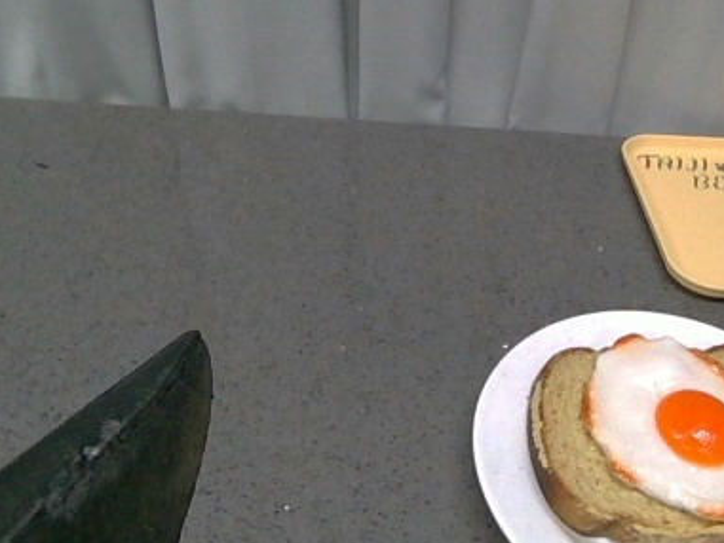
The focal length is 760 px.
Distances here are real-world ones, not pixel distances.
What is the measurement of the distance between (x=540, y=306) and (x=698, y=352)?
0.130m

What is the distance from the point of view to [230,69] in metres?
0.724

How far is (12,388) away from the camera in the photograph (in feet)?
1.504

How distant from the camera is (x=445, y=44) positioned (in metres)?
0.678

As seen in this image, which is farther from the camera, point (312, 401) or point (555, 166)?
point (555, 166)

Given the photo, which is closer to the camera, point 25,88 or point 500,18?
point 500,18

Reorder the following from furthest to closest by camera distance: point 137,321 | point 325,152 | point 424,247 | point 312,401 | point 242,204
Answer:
point 325,152 > point 242,204 > point 424,247 > point 137,321 > point 312,401

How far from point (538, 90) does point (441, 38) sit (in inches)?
4.01

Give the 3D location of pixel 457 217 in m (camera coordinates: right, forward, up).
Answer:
(0.076, 0.599, 0.043)

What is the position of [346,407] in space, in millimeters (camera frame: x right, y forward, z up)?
(-7, 439, -76)

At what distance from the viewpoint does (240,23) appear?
0.692 m

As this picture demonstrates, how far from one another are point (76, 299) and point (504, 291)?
0.284 metres

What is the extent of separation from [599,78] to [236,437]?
0.459 metres

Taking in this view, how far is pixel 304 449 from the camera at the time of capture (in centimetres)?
41.6

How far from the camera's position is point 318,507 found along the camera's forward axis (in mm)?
387

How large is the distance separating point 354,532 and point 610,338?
182mm

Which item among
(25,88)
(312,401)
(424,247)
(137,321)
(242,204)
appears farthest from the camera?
(25,88)

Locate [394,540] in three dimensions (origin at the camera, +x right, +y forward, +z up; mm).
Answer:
(16, 370, -127)

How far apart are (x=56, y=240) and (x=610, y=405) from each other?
412mm

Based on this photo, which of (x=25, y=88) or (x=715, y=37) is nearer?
(x=715, y=37)

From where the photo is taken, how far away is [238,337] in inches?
19.24

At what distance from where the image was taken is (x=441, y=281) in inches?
20.88

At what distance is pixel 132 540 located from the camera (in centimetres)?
8.4
